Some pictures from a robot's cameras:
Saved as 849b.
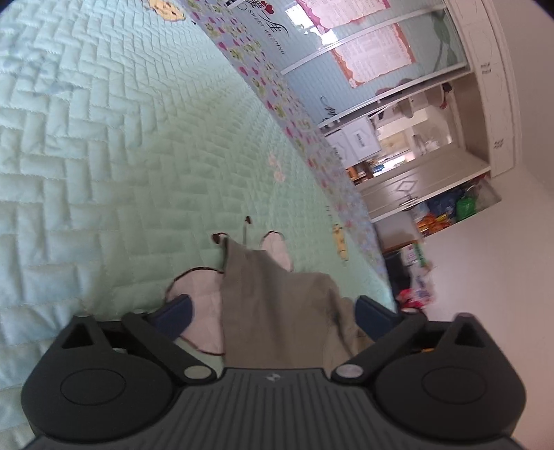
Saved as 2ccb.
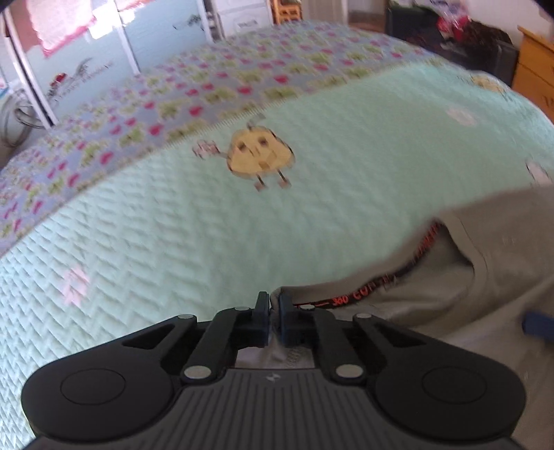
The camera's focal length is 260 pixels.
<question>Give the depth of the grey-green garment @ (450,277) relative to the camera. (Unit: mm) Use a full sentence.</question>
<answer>The estimated depth of the grey-green garment @ (450,277) from the camera is 155 mm.</answer>
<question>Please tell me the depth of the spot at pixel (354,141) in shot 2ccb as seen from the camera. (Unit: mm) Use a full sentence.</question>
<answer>Measured from the camera, the spot at pixel (354,141) in shot 2ccb is 273 mm away.</answer>
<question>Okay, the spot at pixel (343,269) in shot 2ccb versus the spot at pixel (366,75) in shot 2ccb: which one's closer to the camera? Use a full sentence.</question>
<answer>Of the spot at pixel (343,269) in shot 2ccb and the spot at pixel (366,75) in shot 2ccb, the camera is closer to the spot at pixel (343,269) in shot 2ccb.</answer>
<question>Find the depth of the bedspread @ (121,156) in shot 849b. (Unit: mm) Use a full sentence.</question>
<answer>The distance from the camera to the bedspread @ (121,156) in shot 849b is 142 mm.</answer>
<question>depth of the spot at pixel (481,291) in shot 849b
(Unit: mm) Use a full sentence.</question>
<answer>Looking through the camera, the spot at pixel (481,291) in shot 849b is about 1611 mm away.</answer>
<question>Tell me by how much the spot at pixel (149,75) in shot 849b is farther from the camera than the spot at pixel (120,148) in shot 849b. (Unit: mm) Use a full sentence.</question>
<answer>How much farther the spot at pixel (149,75) in shot 849b is than the spot at pixel (120,148) in shot 849b from the camera: 48 mm.</answer>
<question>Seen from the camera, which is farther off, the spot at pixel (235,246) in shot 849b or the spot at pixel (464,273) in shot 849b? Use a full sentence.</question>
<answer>Ranking the spot at pixel (235,246) in shot 849b and the spot at pixel (464,273) in shot 849b by depth, the farther comes out as the spot at pixel (464,273) in shot 849b.</answer>
